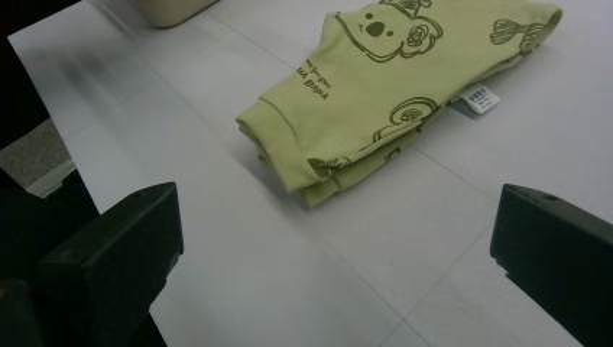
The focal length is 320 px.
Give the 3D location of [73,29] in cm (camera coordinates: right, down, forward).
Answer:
(-29.4, -18.1, 39.3)

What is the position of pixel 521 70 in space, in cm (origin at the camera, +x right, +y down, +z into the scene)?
(16.7, -8.0, 24.3)

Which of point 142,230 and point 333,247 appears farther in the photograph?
point 333,247

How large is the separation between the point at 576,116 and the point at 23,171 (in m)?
1.645

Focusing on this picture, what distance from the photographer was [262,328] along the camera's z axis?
178 millimetres

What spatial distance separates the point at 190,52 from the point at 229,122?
0.117 m

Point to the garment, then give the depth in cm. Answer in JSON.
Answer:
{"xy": [391, 80], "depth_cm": 22.8}

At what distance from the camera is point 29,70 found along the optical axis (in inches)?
14.22

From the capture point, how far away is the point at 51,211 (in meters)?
0.269

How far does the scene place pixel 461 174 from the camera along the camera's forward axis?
0.206 metres

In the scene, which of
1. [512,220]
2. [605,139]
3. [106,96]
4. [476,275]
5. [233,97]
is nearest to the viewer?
[512,220]

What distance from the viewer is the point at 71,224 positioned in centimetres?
26.5

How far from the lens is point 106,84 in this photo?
0.323 meters

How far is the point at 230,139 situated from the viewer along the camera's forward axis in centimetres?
25.6

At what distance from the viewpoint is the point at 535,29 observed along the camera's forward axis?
0.223 m

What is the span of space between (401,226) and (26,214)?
296mm

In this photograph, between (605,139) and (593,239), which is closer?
(593,239)

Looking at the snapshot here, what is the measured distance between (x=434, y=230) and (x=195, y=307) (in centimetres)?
15.2
